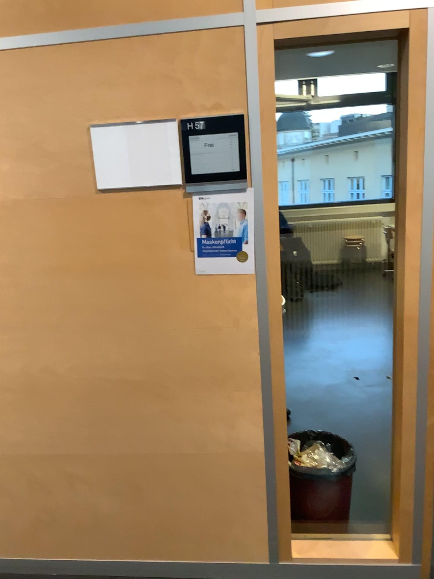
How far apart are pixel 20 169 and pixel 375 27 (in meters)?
1.26

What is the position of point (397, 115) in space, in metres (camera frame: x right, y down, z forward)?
(0.58, -0.54, 1.55)

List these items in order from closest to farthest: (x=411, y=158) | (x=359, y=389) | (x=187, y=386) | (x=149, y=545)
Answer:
(x=411, y=158) < (x=187, y=386) < (x=149, y=545) < (x=359, y=389)

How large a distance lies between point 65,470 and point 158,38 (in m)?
1.64

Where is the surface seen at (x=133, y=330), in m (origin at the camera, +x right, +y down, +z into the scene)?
(-0.31, 0.17, 1.78)

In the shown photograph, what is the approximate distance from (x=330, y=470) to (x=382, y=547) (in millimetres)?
339

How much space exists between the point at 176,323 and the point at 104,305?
274 millimetres

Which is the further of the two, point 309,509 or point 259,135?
point 309,509

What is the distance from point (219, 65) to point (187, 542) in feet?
5.93

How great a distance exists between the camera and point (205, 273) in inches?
67.0

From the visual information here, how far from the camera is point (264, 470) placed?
1856mm

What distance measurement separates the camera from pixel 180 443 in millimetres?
1862

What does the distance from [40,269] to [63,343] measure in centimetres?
29

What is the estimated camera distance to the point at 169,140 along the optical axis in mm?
1609

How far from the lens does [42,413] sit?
74.3 inches

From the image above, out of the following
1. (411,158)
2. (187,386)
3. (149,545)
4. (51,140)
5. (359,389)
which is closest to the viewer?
(411,158)

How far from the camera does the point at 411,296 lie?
163cm

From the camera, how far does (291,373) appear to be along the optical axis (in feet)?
12.9

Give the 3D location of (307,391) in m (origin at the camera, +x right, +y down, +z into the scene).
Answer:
(0.68, 0.80, 3.57)

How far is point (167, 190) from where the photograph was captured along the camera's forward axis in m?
1.65

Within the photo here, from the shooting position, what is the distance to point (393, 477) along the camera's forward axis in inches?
72.1

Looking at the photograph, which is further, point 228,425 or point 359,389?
point 359,389

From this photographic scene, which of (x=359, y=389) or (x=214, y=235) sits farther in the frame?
(x=359, y=389)
